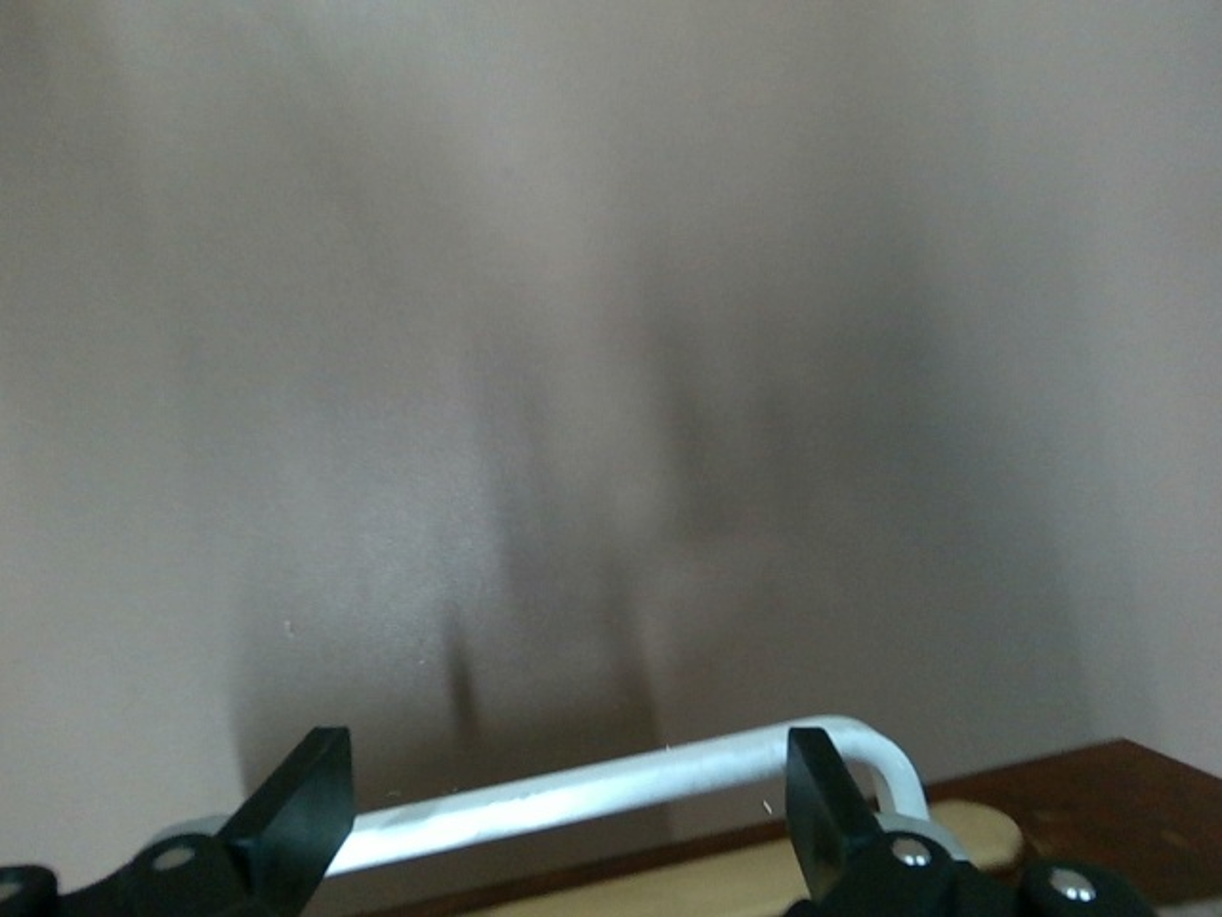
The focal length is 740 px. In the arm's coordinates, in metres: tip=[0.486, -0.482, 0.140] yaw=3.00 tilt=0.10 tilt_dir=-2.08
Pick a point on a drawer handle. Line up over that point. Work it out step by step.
Drawer handle: pixel (611, 789)
Spot straight below the gripper: (580, 618)
Error right in the picture ≈ 0.009 m
Error up in the picture ≈ -0.016 m
Picture right, in the arm's axes = (cos(yaw), sin(yaw)) = (cos(3.00), sin(3.00)) = (-0.990, 0.141)
Picture up, in the arm's axes = (-sin(yaw), cos(yaw)) = (-0.141, -0.990)
Move = error right × picture right + error up × picture up = 0.009 × (-0.990, 0.141) + (-0.016) × (-0.141, -0.990) = (-0.007, 0.017) m
New position = tip + move = (0.486, -0.482) + (-0.007, 0.017) = (0.479, -0.465) m
Length of the move = √((-0.007)² + 0.017²) = 0.018 m
Already lined up (within 0.02 m)? 0.018 < 0.02, so yes
